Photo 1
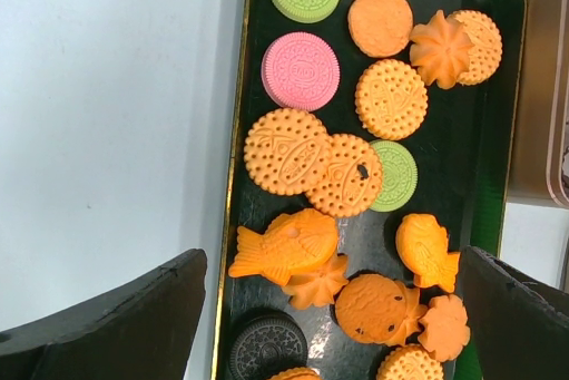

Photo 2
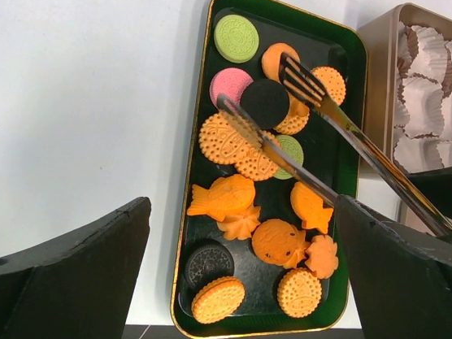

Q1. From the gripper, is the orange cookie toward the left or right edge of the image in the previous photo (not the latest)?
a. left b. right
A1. b

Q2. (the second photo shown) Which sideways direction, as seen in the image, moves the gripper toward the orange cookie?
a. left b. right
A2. b

